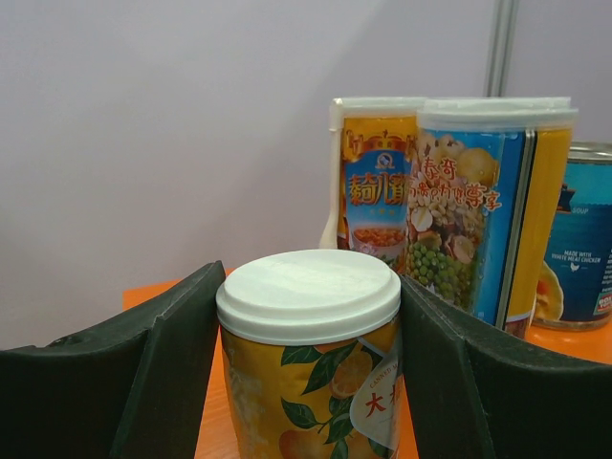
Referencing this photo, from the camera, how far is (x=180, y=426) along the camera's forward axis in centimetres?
10.1

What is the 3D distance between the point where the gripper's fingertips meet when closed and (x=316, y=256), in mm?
9

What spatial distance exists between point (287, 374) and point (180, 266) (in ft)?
1.706

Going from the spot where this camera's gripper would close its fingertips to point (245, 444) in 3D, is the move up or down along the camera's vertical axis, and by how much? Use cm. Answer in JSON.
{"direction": "down", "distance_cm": 5.2}

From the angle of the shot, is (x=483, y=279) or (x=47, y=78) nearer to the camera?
(x=483, y=279)

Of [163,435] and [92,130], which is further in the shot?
[92,130]

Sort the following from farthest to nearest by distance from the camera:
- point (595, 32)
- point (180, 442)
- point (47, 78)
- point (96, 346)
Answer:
point (595, 32)
point (47, 78)
point (180, 442)
point (96, 346)

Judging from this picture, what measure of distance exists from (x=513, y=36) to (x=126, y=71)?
700 millimetres

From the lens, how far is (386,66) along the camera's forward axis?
0.655m

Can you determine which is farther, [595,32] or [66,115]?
[595,32]

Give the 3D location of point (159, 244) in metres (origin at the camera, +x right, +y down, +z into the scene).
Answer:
(-0.230, 0.017, 0.561)

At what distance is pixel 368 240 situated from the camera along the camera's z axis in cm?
25.8

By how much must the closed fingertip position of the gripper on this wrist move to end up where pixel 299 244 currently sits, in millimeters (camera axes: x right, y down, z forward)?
(-21, 2, 528)

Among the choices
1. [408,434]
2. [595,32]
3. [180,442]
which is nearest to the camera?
[180,442]

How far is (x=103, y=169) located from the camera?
499mm

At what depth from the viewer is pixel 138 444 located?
3.10 inches

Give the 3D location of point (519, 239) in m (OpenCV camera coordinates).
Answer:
(0.087, 0.003, 0.156)

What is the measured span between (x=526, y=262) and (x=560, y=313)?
0.109m

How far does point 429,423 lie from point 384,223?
0.529 ft

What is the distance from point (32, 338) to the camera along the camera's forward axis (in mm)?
515

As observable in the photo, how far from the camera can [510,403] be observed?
60mm

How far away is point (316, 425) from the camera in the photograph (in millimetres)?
110

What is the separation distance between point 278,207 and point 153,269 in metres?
0.220

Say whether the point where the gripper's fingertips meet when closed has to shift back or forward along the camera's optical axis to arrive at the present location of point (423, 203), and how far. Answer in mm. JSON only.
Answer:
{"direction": "forward", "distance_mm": 31}

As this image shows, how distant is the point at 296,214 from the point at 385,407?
1.787ft

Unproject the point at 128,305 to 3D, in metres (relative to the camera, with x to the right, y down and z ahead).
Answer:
(-0.140, 0.056, 0.284)

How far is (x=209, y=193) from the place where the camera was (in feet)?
1.887
